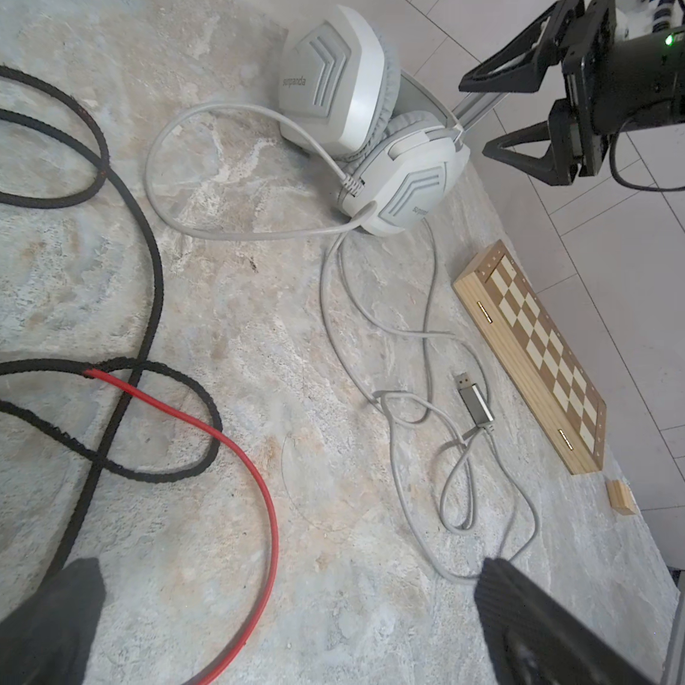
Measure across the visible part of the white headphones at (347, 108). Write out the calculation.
Real span ≈ 16.7 cm
Endpoints: (286, 41), (436, 206)
Apparent span = √((436 - 286)² + (206 - 41)²) = 223 px
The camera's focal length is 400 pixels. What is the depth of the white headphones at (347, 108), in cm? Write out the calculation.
Depth = focal length × real span / apparent span = 400 × 16.7 / 223 = 30.0 cm
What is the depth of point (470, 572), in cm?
28.9
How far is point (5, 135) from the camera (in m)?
0.201
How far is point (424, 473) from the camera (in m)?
0.298
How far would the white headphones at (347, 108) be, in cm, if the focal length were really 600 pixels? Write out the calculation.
Depth = focal length × real span / apparent span = 600 × 16.7 / 223 = 44.9 cm
